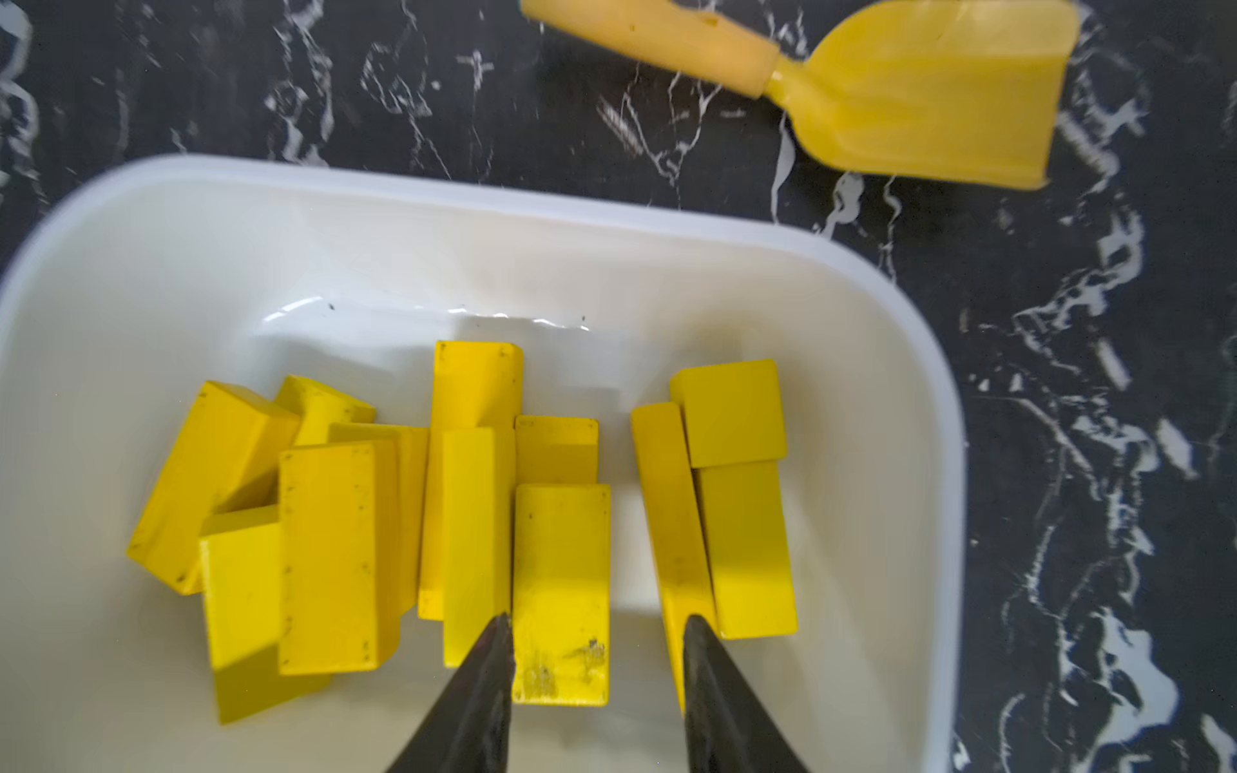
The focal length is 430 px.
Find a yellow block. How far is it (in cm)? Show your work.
Location: (238, 430)
Opposite edges: (163, 467), (249, 507)
Span in the image = √((249 - 163)² + (507 - 467)²) = 95 px
True span ≈ 3.0 cm
Distance = focal length · true span / span in the image = 430 · 3.0 / 95 = 13.6 cm
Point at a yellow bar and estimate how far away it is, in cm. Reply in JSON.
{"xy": [337, 481], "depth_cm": 12.3}
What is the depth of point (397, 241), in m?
0.132
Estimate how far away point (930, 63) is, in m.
0.161
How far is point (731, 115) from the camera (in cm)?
17.9
